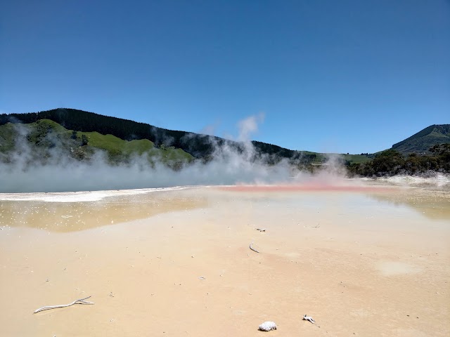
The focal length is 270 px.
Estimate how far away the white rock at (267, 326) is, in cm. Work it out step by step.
Edge pixels: (258, 327), (276, 327)
True span ≈ 31.9 cm
Apparent span = 276 - 258 = 18 px
Depth = focal length * true span / apparent span = 270 * 31.9 / 18 = 478.5 cm
